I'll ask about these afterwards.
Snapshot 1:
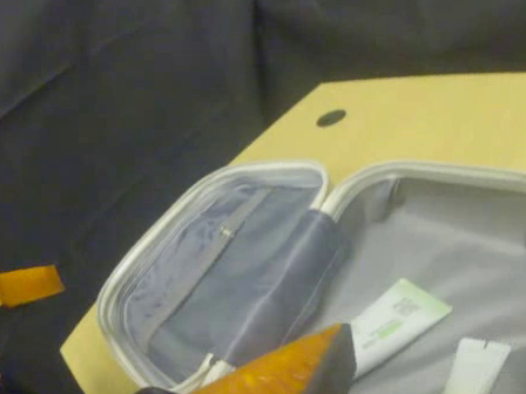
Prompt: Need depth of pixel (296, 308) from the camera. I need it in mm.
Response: 277

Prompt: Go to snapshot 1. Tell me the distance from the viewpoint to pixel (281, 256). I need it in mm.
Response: 293

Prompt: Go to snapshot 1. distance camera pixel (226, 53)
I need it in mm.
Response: 1054

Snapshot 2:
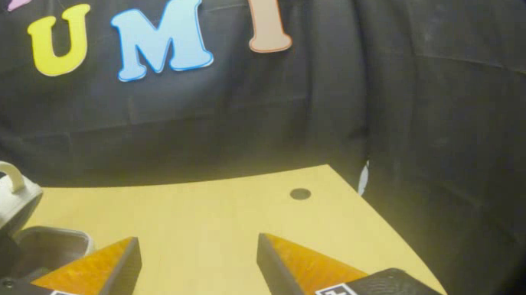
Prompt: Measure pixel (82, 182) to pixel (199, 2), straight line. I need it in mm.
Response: 946

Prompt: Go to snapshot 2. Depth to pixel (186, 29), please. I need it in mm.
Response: 734

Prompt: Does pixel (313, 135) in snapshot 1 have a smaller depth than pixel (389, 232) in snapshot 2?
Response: no

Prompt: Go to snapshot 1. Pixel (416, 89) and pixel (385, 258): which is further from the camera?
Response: pixel (416, 89)

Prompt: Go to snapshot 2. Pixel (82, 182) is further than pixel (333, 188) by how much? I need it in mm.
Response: 143

